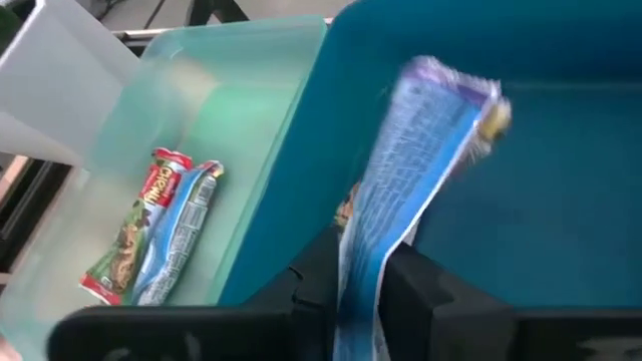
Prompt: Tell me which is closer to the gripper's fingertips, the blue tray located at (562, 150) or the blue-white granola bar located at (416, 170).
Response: blue-white granola bar

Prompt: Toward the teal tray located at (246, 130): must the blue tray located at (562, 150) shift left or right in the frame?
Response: left

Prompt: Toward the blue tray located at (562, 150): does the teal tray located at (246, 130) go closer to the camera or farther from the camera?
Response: closer

